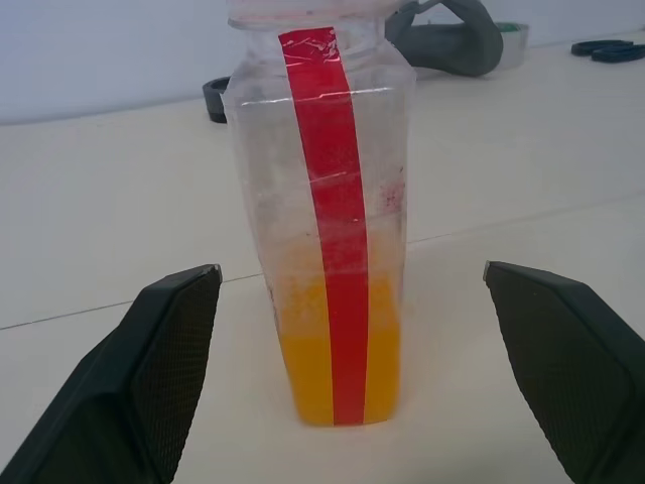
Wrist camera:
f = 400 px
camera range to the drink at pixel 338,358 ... 134 millimetres
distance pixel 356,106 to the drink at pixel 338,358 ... 82 millimetres
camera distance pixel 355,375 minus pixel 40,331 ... -75 millimetres
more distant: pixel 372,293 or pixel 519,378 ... pixel 372,293
